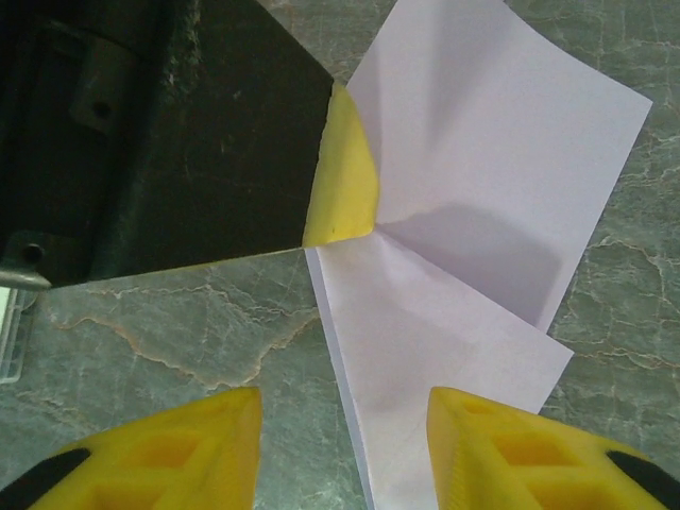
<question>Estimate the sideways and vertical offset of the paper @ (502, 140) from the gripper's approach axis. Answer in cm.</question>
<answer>6.1 centimeters right, 4.1 centimeters up</answer>
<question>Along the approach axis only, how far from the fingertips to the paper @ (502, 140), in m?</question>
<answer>0.095 meters</answer>
